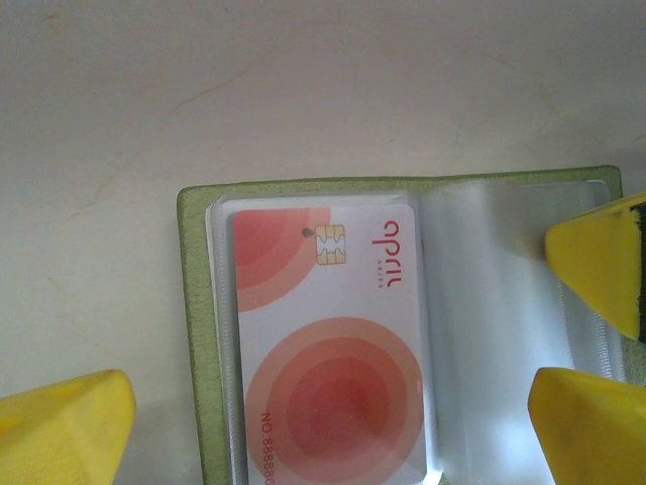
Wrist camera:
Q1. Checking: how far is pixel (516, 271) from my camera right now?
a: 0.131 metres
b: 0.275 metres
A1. a

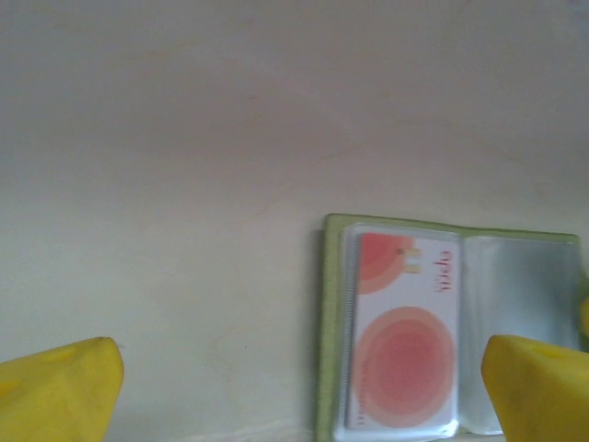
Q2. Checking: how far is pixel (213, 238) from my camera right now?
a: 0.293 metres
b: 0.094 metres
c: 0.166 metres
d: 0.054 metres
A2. c

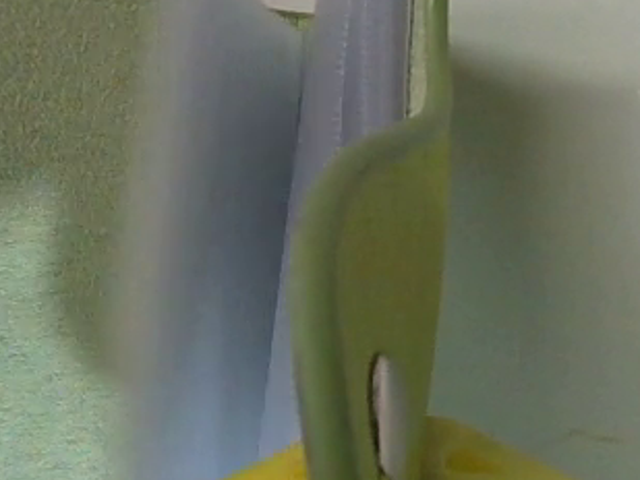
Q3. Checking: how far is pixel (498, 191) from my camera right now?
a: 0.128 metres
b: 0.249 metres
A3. a

